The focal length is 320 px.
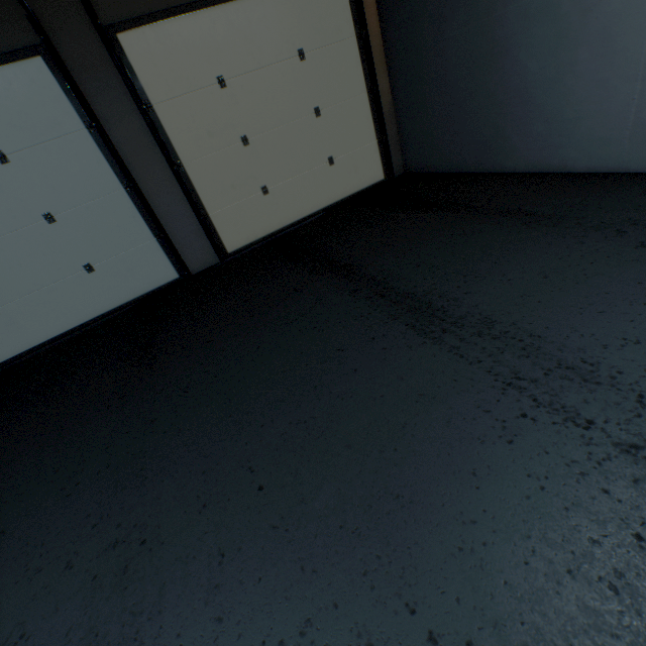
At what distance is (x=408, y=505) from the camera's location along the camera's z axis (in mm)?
1023

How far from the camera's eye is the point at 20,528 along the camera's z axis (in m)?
1.45

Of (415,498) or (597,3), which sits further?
(597,3)

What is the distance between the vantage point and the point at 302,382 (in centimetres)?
165

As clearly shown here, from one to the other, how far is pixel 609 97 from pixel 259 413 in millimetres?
3126

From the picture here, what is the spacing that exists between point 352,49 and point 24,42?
294 centimetres

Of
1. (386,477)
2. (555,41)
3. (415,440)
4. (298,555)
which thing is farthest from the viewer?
(555,41)

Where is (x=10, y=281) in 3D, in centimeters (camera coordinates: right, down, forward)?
(-288, -39, 298)

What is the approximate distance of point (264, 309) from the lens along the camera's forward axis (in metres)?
2.43

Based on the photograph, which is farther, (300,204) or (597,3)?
(300,204)

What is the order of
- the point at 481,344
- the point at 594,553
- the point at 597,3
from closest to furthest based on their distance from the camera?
the point at 594,553, the point at 481,344, the point at 597,3

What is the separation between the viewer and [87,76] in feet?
8.91

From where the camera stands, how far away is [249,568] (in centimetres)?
102

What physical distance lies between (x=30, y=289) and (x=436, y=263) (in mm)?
3650

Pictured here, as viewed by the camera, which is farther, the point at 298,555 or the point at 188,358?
the point at 188,358

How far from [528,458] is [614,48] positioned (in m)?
2.77

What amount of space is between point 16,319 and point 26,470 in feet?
6.77

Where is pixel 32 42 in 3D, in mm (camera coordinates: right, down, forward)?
(-2258, -2180, 2514)

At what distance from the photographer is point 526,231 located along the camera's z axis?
215 cm

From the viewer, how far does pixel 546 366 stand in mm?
1271

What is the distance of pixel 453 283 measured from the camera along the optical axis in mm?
1932

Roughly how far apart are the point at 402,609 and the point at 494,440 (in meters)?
0.57

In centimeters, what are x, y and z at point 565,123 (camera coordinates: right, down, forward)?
(191, -157, 254)
